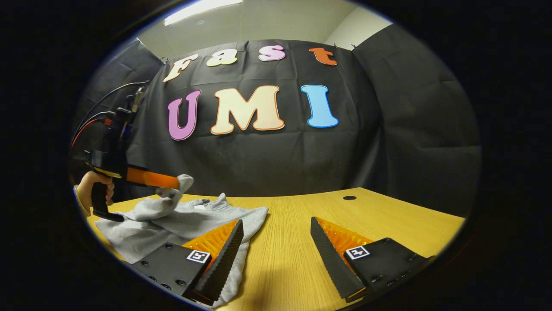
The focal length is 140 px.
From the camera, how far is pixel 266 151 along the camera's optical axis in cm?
66.4

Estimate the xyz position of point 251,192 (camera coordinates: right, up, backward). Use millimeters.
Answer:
(-126, -187, -668)

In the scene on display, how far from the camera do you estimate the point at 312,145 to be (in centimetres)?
65.8

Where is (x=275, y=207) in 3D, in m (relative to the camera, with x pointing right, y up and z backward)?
(-0.002, -0.200, -0.476)

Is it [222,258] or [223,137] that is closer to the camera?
[222,258]

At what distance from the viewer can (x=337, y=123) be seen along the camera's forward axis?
658 mm

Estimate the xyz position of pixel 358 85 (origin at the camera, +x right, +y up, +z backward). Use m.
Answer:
(0.542, 0.553, -0.667)

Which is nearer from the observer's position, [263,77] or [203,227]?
[203,227]

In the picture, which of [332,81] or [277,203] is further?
[332,81]

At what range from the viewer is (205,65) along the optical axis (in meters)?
0.679

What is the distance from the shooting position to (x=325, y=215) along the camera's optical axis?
1.198 feet

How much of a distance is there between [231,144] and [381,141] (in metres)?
0.868

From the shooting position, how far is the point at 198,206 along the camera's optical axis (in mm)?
439

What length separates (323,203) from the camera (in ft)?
1.556

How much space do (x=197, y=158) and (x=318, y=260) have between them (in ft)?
2.431

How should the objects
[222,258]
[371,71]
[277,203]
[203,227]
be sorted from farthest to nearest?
[371,71] → [277,203] → [203,227] → [222,258]

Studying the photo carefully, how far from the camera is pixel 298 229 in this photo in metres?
0.296

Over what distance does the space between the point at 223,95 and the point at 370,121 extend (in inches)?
34.60

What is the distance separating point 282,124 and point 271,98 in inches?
6.99

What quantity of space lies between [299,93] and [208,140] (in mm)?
566

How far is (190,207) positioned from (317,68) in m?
1.077

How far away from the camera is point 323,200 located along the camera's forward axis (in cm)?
50.5

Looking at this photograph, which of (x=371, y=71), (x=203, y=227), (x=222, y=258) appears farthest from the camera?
(x=371, y=71)
